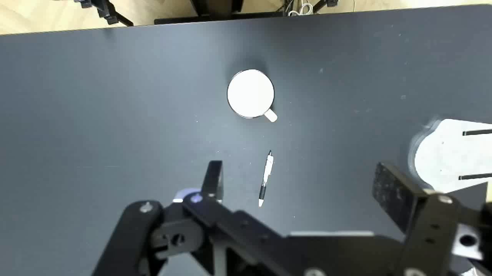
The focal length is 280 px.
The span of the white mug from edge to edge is 10 centimeters.
